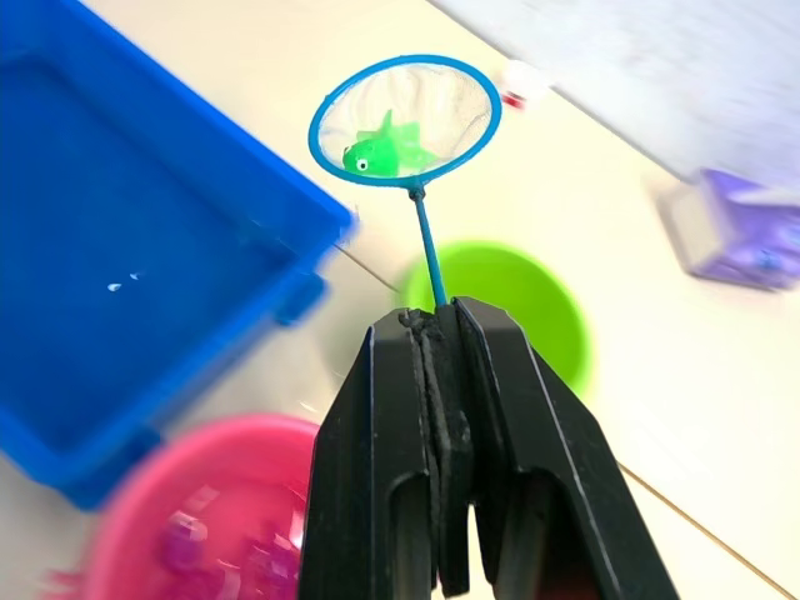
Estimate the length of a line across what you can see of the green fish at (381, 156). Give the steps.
Real size ≈ 2.8 cm
Opposite edges: (359, 173), (419, 130)
Size in pixels = √((419 − 359)² + (173 − 130)²) = 74 px
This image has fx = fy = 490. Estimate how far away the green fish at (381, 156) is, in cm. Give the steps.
Depth = focal length × real size / size in pixels = 490 × 2.8 / 74 = 18.5 cm
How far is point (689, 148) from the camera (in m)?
0.582
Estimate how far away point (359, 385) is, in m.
0.068
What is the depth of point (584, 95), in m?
0.592
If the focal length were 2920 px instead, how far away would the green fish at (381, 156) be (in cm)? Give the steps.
Depth = focal length × real size / size in pixels = 2920 × 2.8 / 74 = 110.5 cm
